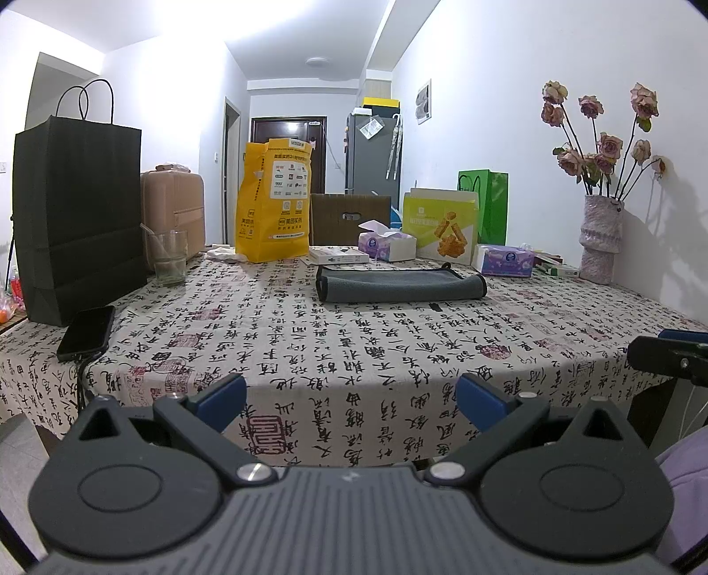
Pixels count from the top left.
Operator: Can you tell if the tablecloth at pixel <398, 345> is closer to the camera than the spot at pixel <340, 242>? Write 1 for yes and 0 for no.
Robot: 1
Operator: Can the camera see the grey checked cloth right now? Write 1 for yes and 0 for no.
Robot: 0
